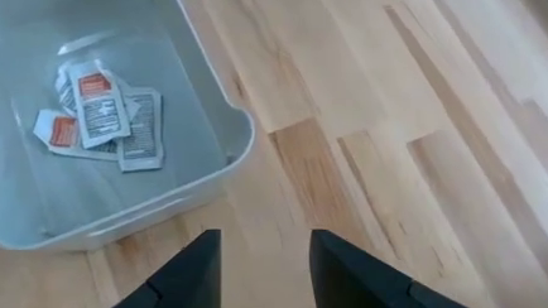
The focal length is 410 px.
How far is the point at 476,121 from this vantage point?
0.326 meters

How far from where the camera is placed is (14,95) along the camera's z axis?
0.273 metres

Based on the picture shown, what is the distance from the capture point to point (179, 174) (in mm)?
273

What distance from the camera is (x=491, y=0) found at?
1.209 feet

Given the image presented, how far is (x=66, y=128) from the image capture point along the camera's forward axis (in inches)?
10.58

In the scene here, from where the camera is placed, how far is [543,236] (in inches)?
11.90

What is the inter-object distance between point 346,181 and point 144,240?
145mm

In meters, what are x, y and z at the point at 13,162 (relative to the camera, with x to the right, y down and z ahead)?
(-0.173, 0.005, 0.253)

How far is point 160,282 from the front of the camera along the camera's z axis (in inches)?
2.81

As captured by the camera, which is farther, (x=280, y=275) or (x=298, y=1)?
(x=298, y=1)

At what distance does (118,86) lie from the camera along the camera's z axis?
283mm

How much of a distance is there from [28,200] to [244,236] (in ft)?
0.471

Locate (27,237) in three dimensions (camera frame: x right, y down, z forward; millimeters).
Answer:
(-136, 46, 209)

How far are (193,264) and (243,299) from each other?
0.190 metres

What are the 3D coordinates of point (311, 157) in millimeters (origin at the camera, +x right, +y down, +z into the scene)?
(26, 3, 296)

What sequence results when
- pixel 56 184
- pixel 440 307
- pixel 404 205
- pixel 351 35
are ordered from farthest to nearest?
pixel 351 35, pixel 404 205, pixel 56 184, pixel 440 307

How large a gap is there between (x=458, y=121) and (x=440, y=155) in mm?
33

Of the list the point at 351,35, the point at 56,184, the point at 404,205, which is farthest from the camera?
the point at 351,35

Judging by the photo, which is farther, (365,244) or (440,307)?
(365,244)

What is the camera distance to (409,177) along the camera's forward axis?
0.302 meters

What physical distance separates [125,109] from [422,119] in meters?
0.218

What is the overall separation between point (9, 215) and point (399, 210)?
0.815ft
